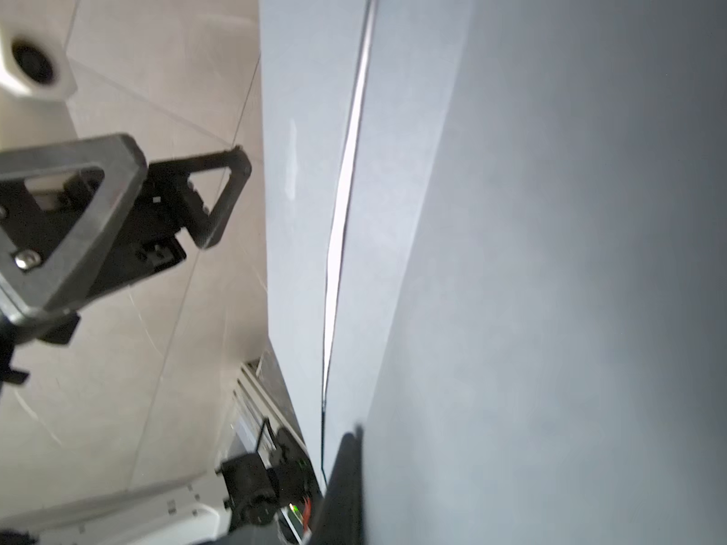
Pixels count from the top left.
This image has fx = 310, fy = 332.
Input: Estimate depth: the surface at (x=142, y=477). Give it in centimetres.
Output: It's 66.7 cm away.
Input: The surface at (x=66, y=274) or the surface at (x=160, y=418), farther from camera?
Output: The surface at (x=160, y=418) is farther.
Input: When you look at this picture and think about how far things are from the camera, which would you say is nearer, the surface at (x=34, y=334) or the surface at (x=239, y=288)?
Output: The surface at (x=34, y=334).
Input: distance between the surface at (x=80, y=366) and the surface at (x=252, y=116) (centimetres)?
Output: About 54.1 cm.
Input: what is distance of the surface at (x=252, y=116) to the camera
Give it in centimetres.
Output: The depth is 62.8 cm.
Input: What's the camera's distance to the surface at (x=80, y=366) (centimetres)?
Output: Approximately 54.9 cm.
